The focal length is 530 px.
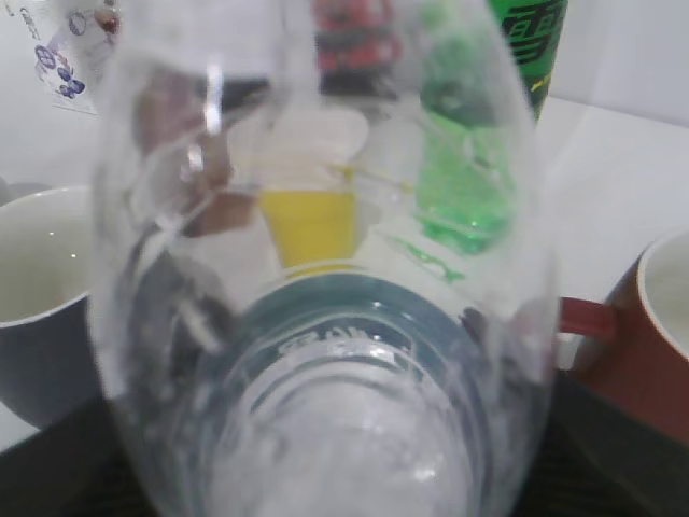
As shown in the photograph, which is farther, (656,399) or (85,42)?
(85,42)

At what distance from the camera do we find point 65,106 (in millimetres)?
454

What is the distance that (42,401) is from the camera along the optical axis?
21.7 centimetres

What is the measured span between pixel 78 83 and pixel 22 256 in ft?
0.81

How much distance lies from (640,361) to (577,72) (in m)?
0.29

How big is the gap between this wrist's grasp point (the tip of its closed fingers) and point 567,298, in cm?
11.2

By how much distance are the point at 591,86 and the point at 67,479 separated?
1.409 ft

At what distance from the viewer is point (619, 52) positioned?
0.38m

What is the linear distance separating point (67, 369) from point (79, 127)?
11.45 inches

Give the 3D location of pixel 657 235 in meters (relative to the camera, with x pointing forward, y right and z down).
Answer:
(0.308, 0.180, -0.002)

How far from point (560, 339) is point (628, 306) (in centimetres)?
7.6

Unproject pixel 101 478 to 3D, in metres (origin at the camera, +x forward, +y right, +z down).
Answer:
(0.062, -0.029, 0.028)

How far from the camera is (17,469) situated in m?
0.06

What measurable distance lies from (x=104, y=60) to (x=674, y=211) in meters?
0.44

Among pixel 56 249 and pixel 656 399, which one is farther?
pixel 56 249

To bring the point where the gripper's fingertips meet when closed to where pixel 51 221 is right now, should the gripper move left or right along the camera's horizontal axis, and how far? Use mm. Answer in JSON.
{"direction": "left", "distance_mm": 134}

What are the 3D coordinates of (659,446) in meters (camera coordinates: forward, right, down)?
(0.069, 0.040, 0.027)

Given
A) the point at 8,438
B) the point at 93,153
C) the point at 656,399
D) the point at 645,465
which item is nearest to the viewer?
the point at 645,465

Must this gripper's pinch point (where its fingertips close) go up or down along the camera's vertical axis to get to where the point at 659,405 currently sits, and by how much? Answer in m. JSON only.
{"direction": "down", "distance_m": 0.028}

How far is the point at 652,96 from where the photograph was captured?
385 mm

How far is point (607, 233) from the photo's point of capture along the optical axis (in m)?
0.31

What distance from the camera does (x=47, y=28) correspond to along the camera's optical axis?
0.40m

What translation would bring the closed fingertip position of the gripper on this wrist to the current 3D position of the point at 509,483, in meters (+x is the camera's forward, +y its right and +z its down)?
(-0.029, 0.029, 0.017)

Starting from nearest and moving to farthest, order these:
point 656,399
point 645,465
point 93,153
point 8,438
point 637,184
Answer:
point 645,465 < point 656,399 < point 8,438 < point 637,184 < point 93,153

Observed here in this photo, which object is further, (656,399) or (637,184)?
(637,184)

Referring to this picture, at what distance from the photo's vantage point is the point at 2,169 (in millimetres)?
403

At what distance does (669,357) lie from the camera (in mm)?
165
